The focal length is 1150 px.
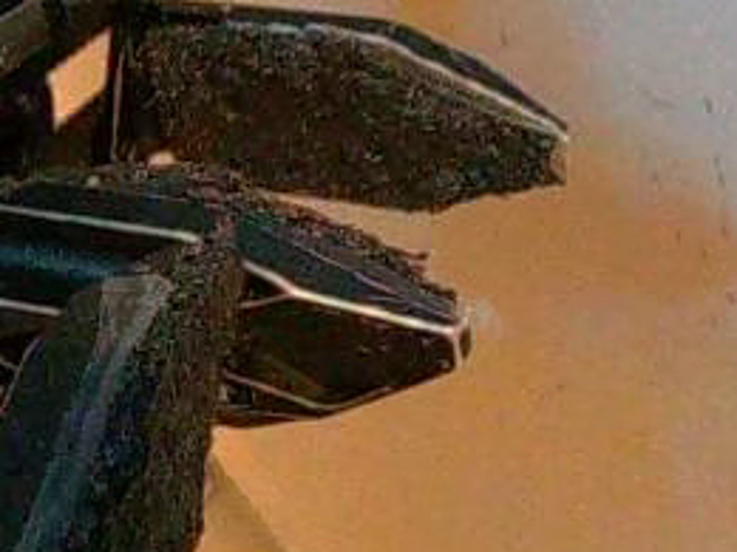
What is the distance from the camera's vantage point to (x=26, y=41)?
0.483 ft

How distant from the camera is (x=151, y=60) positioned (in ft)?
0.57

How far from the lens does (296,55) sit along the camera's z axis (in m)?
0.17

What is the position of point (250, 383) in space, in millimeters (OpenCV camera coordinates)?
(-13, 12, 131)

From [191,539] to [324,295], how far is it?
33 mm

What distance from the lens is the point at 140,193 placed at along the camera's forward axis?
131mm

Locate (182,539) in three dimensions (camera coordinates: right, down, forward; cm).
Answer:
(-1.4, 2.0, 9.4)

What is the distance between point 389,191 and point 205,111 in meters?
0.03

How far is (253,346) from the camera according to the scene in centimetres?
12.8

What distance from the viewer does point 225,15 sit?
167mm

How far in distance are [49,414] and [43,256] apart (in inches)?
1.82

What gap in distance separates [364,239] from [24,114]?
5.4 centimetres

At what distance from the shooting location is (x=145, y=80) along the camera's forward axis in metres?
0.17

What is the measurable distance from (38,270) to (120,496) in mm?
52

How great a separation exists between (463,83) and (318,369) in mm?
55

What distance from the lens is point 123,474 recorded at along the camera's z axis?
0.08 metres

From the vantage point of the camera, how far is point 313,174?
0.17 meters

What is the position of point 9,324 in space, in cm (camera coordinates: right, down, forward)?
(-3.8, 0.5, 12.7)
